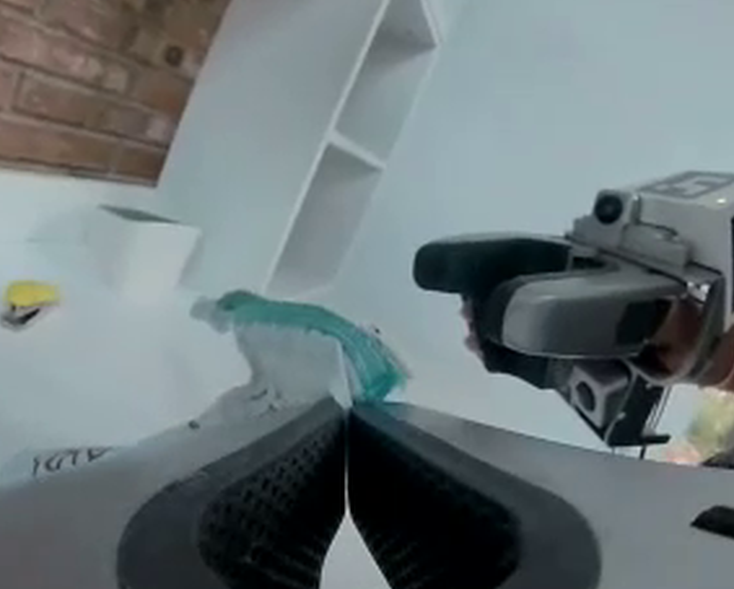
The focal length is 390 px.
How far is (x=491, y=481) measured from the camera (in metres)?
0.07

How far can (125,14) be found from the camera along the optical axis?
38.4 cm

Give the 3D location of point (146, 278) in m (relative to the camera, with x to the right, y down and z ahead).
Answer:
(-0.249, -0.011, 0.408)

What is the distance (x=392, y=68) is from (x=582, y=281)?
63.0cm

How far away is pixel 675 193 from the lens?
0.618ft

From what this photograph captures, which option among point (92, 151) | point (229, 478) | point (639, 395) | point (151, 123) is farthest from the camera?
point (151, 123)

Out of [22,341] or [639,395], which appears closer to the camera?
[639,395]

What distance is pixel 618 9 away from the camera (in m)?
0.62

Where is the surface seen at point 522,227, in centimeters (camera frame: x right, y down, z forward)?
(29.7, -12.1, 71.8)

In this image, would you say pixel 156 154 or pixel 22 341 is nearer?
pixel 22 341

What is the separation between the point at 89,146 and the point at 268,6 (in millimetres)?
327

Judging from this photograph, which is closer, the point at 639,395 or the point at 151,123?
the point at 639,395

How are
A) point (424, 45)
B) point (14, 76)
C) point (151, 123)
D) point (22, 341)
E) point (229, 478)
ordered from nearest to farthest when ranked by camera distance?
point (229, 478)
point (22, 341)
point (14, 76)
point (151, 123)
point (424, 45)

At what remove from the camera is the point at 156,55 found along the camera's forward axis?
46.9 cm

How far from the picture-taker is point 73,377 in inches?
10.26

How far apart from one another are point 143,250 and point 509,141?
64.0cm

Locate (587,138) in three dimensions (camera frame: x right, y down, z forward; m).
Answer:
(0.446, -0.293, 0.692)

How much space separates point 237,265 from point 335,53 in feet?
0.96

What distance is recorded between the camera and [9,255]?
32.5 cm

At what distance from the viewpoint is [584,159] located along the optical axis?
70.0 centimetres

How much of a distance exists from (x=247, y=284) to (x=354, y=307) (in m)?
0.29

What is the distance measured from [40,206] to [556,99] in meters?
0.86

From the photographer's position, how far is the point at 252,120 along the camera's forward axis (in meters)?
0.45
